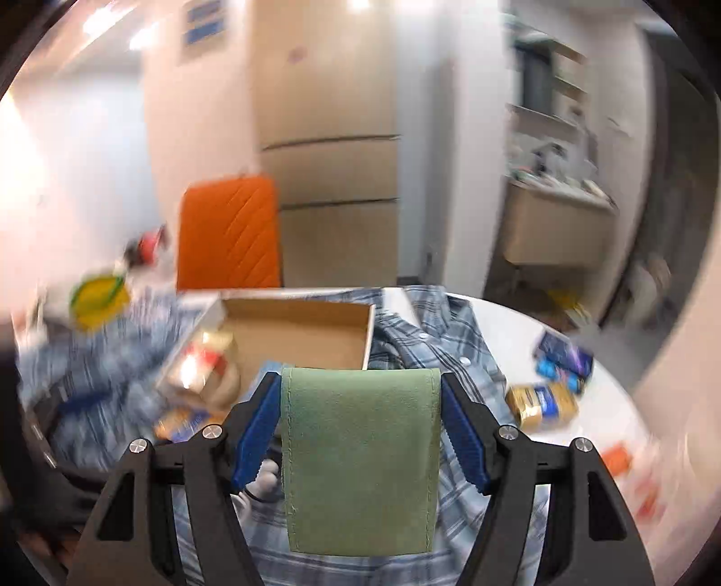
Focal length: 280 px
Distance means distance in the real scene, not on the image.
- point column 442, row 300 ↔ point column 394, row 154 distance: 28.4 in
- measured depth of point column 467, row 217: 43.9 in
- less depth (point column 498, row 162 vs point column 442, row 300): point column 442, row 300
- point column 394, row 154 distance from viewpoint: 35.2 in
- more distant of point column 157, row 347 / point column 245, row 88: point column 245, row 88
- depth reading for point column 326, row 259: 44.6 in
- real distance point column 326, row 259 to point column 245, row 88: 42.6 in
